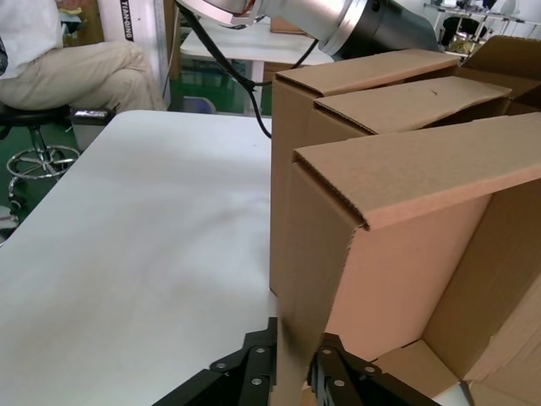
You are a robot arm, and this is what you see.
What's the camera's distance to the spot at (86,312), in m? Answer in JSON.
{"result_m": 0.309}
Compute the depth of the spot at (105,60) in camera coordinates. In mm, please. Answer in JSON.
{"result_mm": 1343}
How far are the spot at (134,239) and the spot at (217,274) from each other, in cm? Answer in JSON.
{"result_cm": 11.2}
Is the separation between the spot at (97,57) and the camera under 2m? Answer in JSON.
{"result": true}
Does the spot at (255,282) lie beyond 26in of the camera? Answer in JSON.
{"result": false}
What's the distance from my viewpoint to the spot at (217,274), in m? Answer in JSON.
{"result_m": 0.362}
